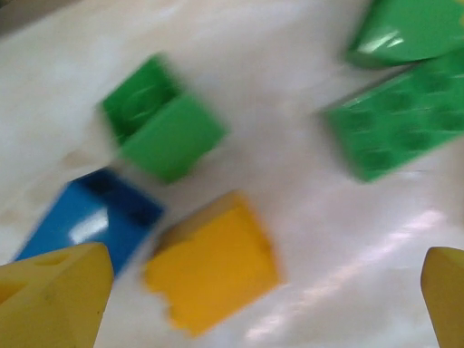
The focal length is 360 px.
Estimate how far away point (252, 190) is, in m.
0.151
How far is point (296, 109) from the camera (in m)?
0.150
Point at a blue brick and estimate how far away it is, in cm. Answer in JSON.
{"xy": [93, 217], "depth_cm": 11.6}
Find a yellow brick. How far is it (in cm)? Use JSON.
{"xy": [212, 263], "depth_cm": 12.0}
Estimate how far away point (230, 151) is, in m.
0.149
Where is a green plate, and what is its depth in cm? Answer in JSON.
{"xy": [415, 117], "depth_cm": 13.3}
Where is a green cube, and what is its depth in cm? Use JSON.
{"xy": [161, 121], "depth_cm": 11.7}
